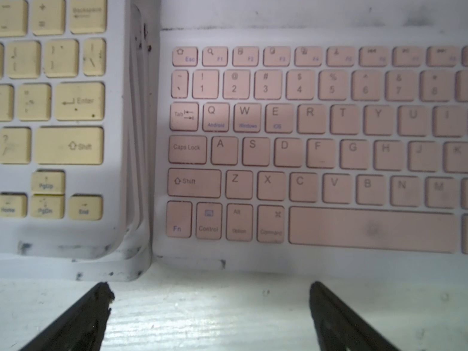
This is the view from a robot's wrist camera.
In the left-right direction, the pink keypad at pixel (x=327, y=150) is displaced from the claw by 64 millimetres right.
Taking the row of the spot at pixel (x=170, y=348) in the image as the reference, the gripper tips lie above it.
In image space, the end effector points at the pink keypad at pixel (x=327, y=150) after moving up.
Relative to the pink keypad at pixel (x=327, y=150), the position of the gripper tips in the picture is lower.
